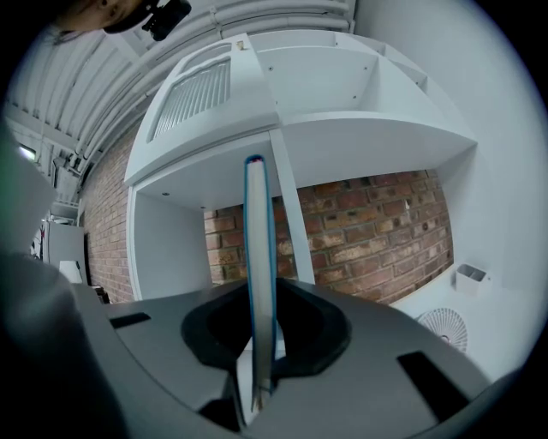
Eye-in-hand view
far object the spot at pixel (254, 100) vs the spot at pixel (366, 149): The spot at pixel (366, 149)
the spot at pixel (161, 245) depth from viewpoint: 8.4 inches
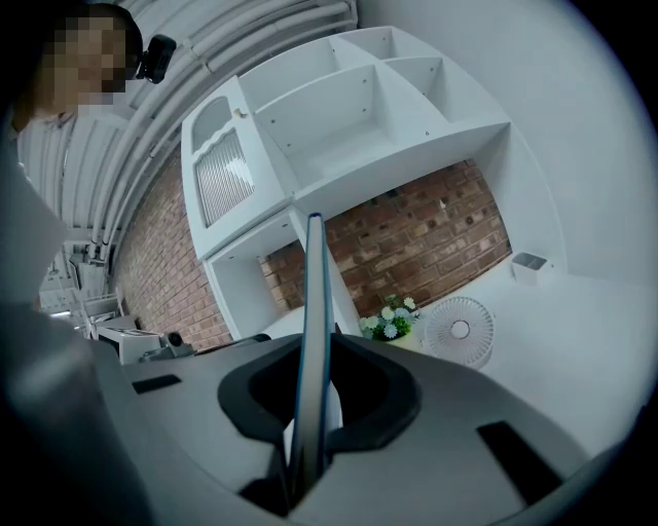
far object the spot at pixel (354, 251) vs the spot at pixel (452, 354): The spot at pixel (354, 251)
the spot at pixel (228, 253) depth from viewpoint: 14.0 inches
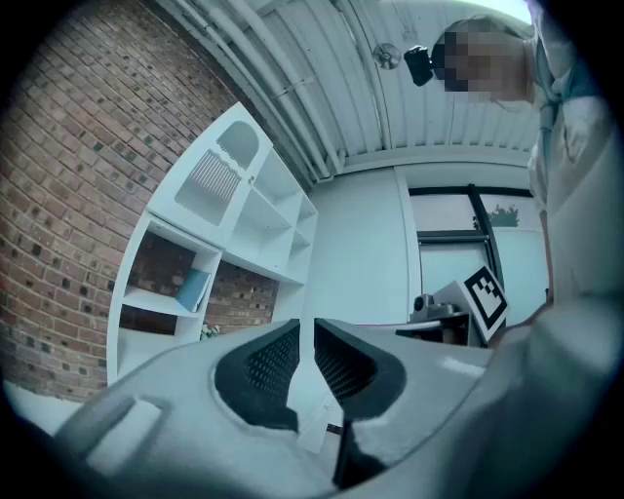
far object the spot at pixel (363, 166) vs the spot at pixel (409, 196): The spot at pixel (363, 166)
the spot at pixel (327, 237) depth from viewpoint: 58.8 inches
